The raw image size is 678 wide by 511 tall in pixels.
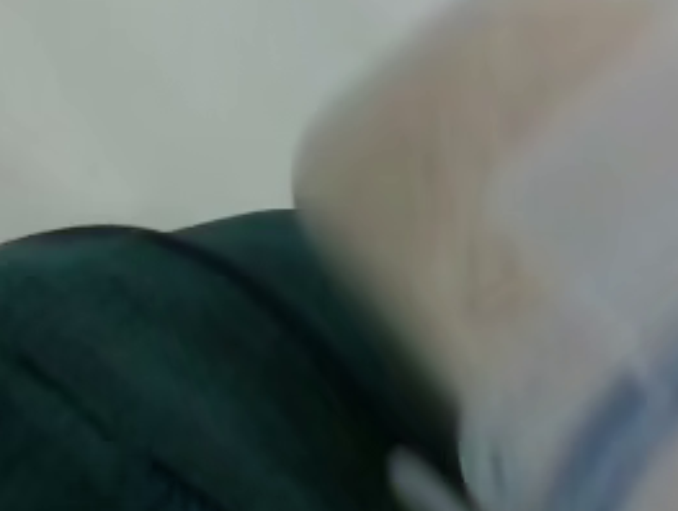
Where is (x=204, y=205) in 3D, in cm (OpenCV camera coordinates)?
(-4.8, -1.8, 56.2)

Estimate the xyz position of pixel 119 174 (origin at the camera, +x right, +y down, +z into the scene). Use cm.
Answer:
(-7.5, -2.8, 53.4)

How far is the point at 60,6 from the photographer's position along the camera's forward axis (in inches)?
22.40

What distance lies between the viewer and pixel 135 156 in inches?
21.56

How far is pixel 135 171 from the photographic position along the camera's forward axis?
54.2 cm

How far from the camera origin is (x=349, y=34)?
73.6 cm

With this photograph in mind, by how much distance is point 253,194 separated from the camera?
1.939 ft

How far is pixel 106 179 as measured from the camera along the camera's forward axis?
0.527 meters

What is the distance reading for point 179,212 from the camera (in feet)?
1.797

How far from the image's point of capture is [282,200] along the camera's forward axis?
605 mm

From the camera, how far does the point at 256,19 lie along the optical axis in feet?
2.223
